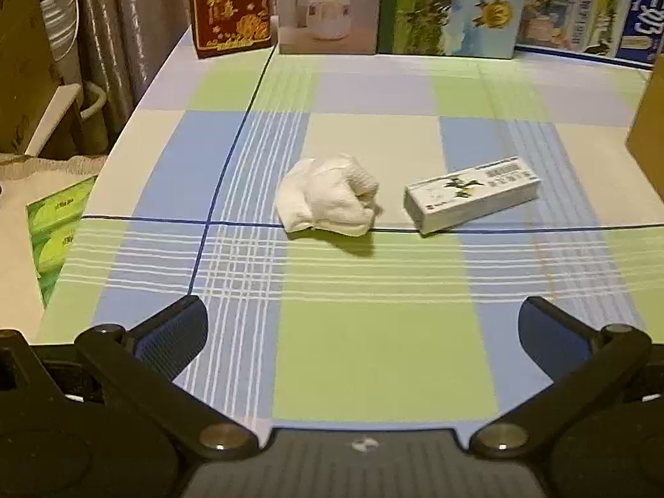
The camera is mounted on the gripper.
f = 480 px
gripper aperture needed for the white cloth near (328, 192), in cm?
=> 5.8 cm.
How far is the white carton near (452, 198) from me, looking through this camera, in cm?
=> 40.0 cm.
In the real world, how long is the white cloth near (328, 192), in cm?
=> 8.2 cm.
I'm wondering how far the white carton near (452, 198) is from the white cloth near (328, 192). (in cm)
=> 10.8 cm.
